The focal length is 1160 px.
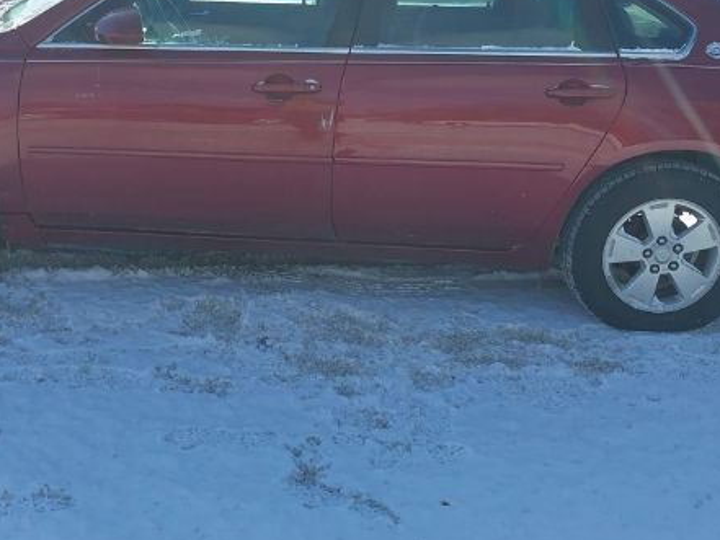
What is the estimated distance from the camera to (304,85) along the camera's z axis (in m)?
4.30

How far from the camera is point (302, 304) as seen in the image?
15.2 ft

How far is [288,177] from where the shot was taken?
4376 mm

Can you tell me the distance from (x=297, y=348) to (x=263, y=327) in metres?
0.22

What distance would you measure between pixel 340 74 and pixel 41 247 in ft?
4.52

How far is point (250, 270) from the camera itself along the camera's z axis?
501 cm

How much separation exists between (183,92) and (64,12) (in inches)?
22.6

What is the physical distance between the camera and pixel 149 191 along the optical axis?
14.5ft

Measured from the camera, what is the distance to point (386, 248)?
4.53 metres

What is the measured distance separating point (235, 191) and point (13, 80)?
37.0 inches

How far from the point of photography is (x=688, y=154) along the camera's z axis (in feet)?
14.6

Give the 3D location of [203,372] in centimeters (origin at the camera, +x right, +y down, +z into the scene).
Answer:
(-54, 35, 400)

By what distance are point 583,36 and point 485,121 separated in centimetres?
52

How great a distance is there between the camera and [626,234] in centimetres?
448

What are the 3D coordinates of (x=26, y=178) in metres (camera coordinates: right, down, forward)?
(-1.28, -0.35, 4.40)

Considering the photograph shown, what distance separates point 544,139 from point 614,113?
278 millimetres

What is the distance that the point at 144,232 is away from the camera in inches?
178

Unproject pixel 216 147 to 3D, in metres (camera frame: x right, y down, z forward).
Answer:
(-0.54, -0.46, 4.35)
